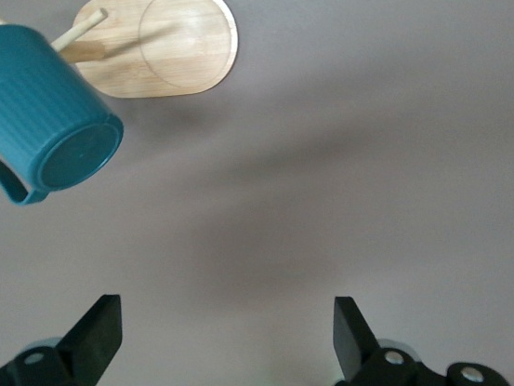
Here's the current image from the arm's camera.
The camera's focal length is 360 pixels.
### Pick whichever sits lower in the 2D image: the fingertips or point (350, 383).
Point (350, 383).

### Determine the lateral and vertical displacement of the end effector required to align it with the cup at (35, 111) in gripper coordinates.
13.4 centimetres left, 9.2 centimetres up.

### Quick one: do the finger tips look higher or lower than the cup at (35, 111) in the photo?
Lower.

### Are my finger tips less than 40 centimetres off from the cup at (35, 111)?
Yep.

